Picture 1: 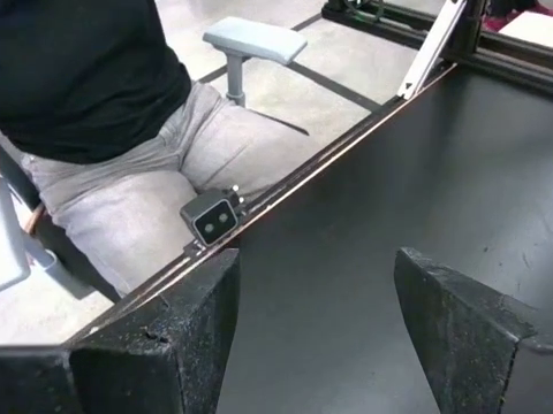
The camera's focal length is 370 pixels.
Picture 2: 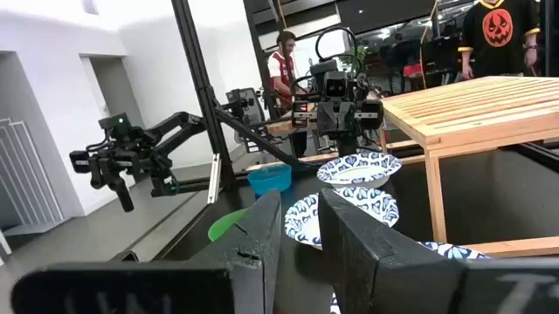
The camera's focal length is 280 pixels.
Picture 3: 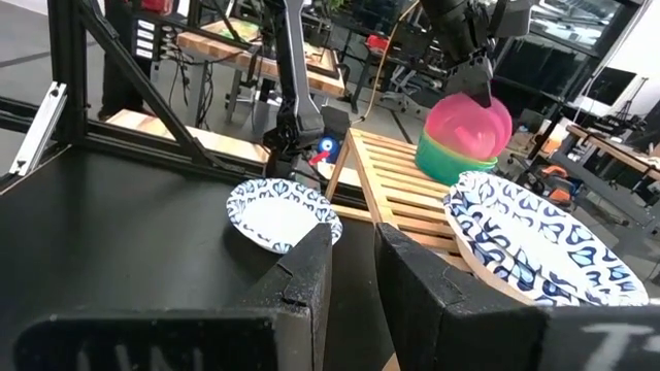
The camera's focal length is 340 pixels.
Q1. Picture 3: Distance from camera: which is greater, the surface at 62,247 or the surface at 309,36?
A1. the surface at 309,36

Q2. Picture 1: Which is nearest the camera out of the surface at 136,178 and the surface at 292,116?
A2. the surface at 136,178

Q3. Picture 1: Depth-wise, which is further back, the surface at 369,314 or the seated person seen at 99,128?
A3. the seated person seen at 99,128

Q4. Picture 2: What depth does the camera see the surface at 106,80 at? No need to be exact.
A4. approximately 3.87 m

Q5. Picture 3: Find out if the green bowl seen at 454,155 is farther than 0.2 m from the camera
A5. yes

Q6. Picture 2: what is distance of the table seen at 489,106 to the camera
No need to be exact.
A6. approximately 0.35 m

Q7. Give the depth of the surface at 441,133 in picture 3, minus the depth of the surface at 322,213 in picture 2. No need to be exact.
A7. 0.38 m

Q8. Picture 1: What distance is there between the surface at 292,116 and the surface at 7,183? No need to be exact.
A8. approximately 1.43 m

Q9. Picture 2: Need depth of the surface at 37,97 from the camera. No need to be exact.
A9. approximately 3.07 m

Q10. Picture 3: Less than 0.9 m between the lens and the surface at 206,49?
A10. no

